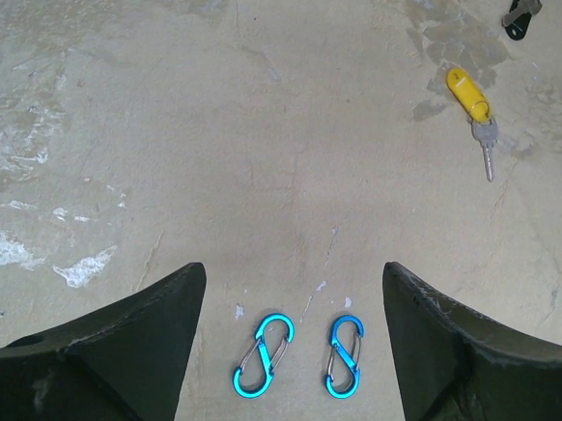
lens-to-yellow-tagged key distance	11 in
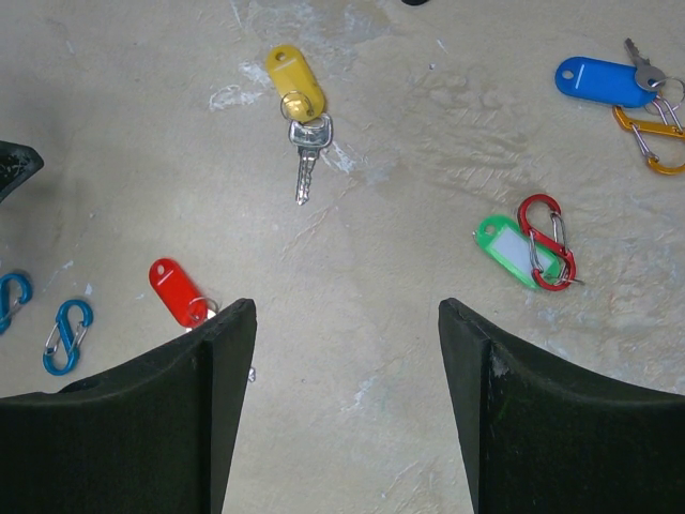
lens-to-red clip seen at (567, 277) distance	9 in
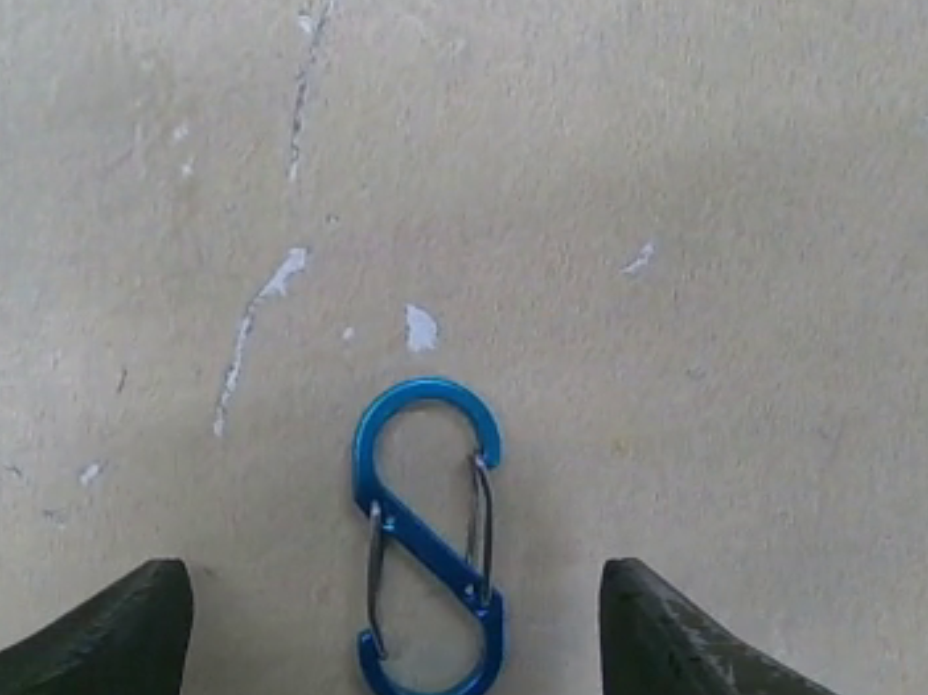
lens-to-small blue clip distance	6 in
